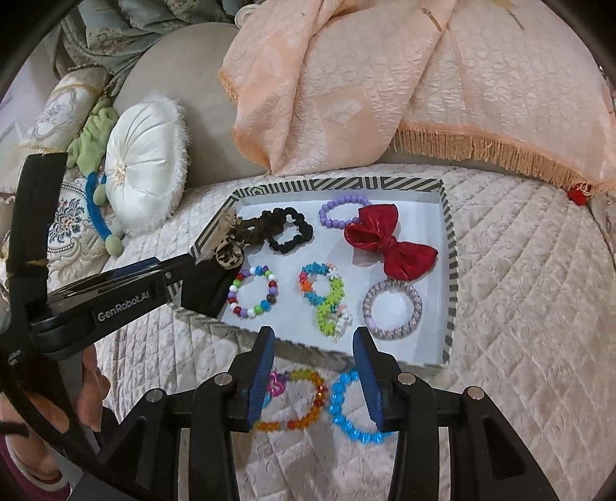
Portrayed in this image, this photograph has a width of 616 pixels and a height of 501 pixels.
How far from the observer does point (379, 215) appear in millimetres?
254

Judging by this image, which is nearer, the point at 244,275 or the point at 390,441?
the point at 390,441

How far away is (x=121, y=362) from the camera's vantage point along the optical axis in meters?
0.27

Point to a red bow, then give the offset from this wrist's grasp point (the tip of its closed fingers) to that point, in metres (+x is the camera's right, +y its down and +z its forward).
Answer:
(389,243), offset (0.079, -0.067, 0.099)

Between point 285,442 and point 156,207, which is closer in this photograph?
point 285,442

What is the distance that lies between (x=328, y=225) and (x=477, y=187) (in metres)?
0.23

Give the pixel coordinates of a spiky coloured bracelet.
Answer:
(327,295)

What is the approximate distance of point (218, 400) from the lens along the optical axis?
65mm

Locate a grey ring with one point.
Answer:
(393, 310)

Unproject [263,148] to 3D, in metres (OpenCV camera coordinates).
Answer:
(-0.092, -0.249, 0.418)

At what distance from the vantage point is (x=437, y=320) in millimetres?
187

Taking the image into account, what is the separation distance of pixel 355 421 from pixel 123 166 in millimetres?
711

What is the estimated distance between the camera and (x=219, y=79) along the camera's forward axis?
349 millimetres

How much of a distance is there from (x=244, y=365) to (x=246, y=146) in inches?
17.06

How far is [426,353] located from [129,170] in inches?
26.64

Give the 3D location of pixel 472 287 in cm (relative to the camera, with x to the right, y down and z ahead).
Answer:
(16.0, 1.4, 19.4)

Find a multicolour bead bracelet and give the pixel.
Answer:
(252,291)

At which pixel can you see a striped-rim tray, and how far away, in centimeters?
[451, 247], 19.8 centimeters

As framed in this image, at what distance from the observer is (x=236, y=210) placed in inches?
15.15

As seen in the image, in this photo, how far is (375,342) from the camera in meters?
0.20

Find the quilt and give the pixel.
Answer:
[520,308]

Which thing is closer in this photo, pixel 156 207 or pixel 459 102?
pixel 459 102

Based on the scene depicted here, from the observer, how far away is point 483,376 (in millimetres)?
144
